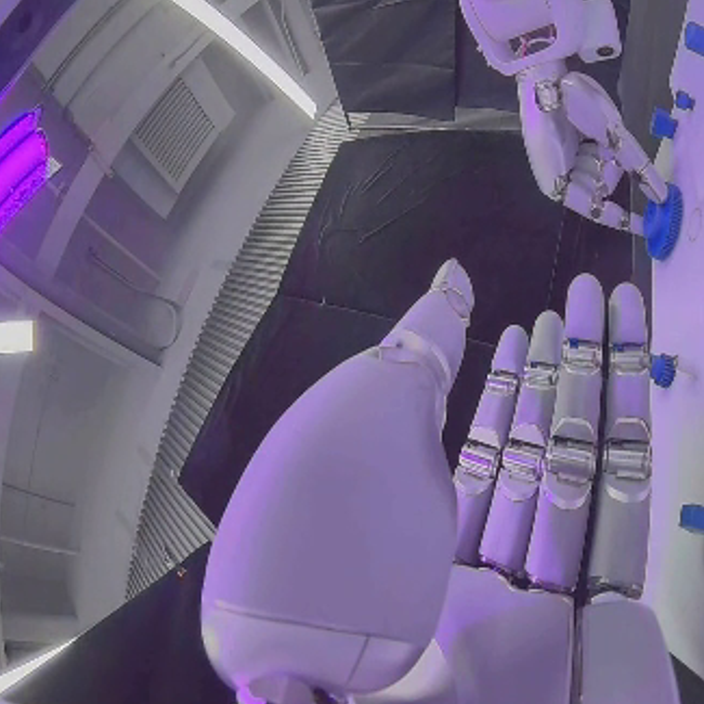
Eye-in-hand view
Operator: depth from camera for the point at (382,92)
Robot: Approx. 119.8 cm.
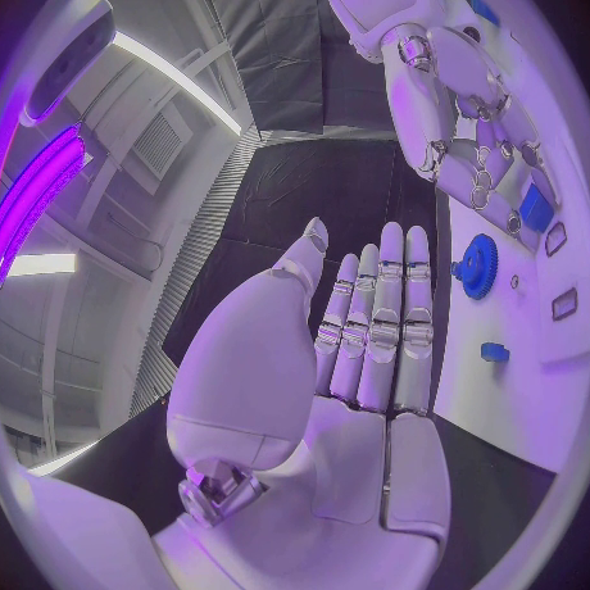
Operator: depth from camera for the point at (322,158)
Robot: Approx. 99.7 cm.
